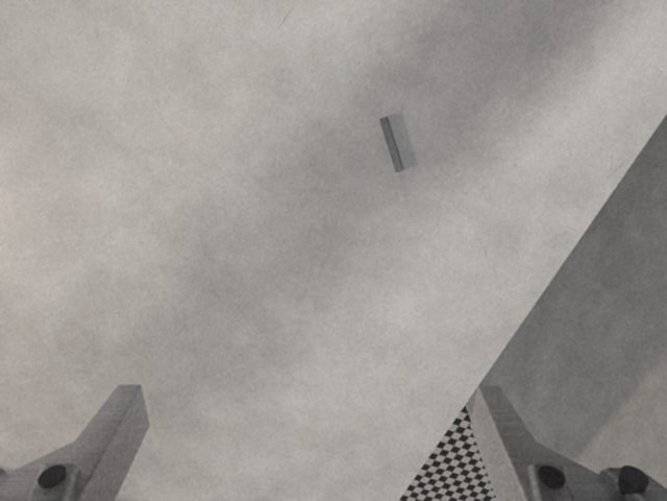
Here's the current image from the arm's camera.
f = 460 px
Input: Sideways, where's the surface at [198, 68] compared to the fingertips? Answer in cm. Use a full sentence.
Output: For the fingers to line up with the surface at [198, 68], the hand should shift 9.5cm to the left.
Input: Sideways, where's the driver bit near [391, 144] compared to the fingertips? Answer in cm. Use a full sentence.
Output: Seen from the wrist camera, the driver bit near [391, 144] is offset from the fingertips by 5.4cm to the right.
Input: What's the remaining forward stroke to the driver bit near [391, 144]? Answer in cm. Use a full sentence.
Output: To be level with the driver bit near [391, 144], the gripper must still advance 28.3cm.
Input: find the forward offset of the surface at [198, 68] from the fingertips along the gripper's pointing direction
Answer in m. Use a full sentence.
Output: The remaining forward travel before the fingers are even with the surface at [198, 68] is 0.290m.
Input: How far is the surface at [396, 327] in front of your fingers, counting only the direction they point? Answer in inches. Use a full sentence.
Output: The remaining forward travel before the fingers are even with the surface at [396, 327] is 11.3in.
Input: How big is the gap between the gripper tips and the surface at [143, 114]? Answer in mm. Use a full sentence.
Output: The surface at [143, 114] is located 324mm from the end effector's fingertips.
